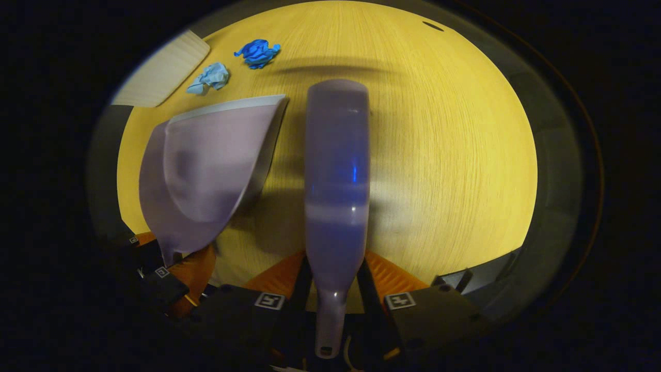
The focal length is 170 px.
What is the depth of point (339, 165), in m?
0.090
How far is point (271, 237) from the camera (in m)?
0.156
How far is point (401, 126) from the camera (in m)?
0.136
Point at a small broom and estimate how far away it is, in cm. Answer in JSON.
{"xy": [336, 170], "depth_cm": 9.0}
